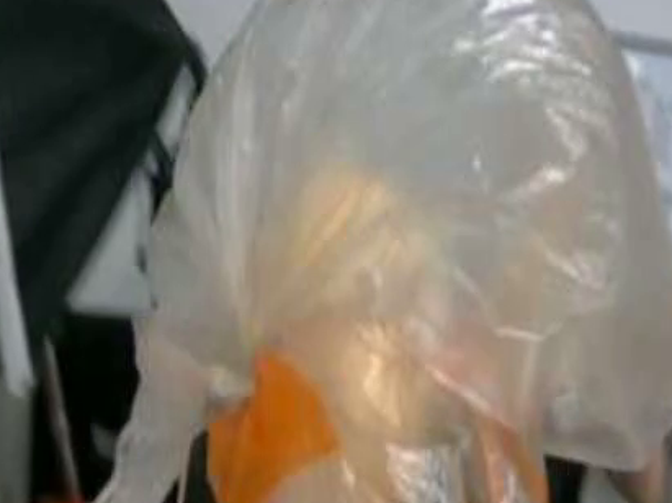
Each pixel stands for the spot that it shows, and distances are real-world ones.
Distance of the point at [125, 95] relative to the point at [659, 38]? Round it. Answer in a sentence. The distance of the point at [659, 38] from the point at [125, 95] is about 2.1 metres.
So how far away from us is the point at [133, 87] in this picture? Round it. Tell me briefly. The point at [133, 87] sits 1.3 metres from the camera.
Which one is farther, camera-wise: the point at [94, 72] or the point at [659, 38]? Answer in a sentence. Between the point at [94, 72] and the point at [659, 38], the object deeper in the scene is the point at [659, 38].
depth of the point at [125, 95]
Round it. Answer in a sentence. The estimated depth of the point at [125, 95] from the camera is 1.2 metres.
